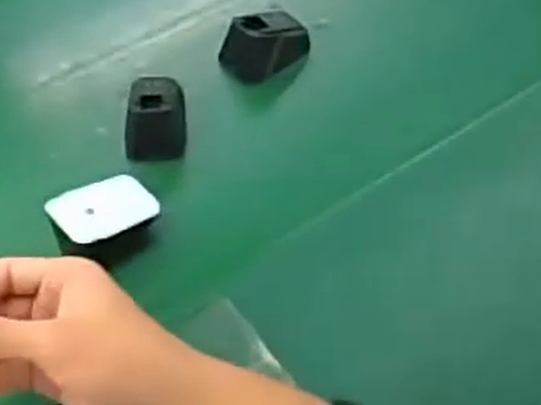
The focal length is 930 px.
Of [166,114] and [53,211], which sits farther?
[166,114]

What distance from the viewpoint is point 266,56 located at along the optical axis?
721mm

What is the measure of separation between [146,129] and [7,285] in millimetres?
195

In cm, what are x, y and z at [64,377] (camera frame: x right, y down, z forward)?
(-10.5, 8.9, 46.8)

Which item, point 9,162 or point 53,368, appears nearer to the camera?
point 53,368

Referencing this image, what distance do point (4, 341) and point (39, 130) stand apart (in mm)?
254

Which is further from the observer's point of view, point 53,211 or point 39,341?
point 53,211

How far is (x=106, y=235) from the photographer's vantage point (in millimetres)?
584

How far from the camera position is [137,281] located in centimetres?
63.3

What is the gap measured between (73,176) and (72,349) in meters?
0.23

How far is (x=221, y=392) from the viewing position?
473mm

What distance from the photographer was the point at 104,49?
74.1 cm

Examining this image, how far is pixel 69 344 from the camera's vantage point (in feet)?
1.55

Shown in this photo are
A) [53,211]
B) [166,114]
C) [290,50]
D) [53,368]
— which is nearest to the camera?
[53,368]

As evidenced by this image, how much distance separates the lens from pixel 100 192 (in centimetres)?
60.4

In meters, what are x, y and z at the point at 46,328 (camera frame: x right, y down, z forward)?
(-0.115, 0.065, 0.475)

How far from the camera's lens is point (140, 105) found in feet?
2.15

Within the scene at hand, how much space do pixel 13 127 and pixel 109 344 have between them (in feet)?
0.90

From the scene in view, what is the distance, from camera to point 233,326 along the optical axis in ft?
1.87

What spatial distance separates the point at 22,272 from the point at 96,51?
0.29m

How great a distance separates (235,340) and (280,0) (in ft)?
1.09

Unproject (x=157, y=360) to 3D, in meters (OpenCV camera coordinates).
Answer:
(-0.058, 0.081, 0.473)

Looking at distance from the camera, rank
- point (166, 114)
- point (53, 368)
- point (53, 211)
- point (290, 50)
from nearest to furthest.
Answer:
point (53, 368), point (53, 211), point (166, 114), point (290, 50)
